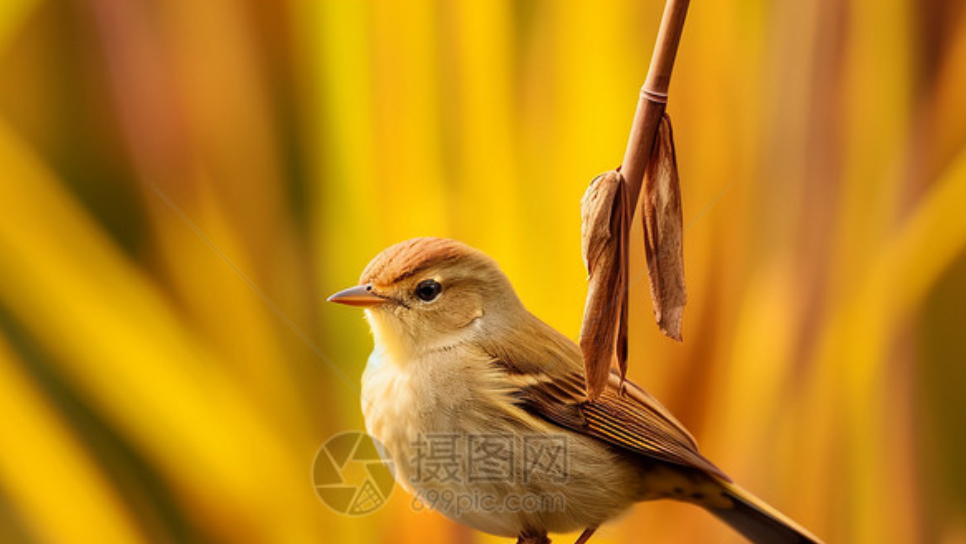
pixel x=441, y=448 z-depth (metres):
0.438
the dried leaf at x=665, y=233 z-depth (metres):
0.354
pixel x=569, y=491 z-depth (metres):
0.431
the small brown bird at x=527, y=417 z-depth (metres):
0.452
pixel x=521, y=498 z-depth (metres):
0.427
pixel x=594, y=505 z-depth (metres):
0.437
